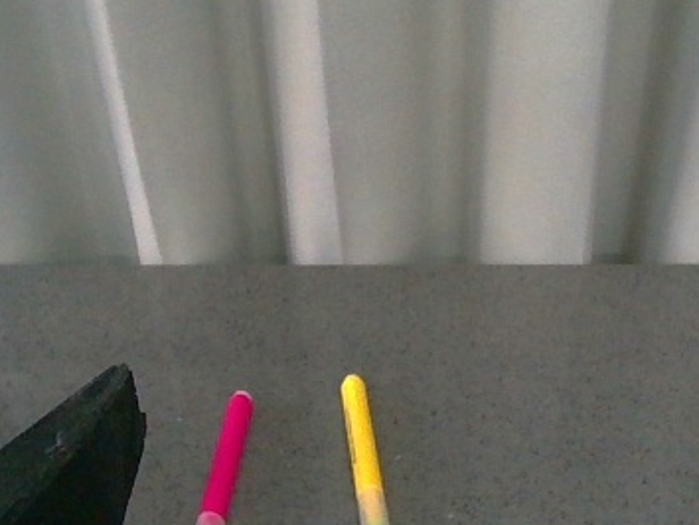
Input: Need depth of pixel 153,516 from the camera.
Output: The camera depth at pixel 153,516 is 45.4 cm.
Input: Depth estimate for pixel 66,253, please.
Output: Measured from the camera, pixel 66,253 is 73.0 cm away.
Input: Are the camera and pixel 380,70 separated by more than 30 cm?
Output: yes
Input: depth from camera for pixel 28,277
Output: In camera coordinates, pixel 28,277 has a depth of 66.4 cm.
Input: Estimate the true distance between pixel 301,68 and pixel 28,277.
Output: A string stretched from pixel 301,68 to pixel 28,277 would measure 29.3 cm.
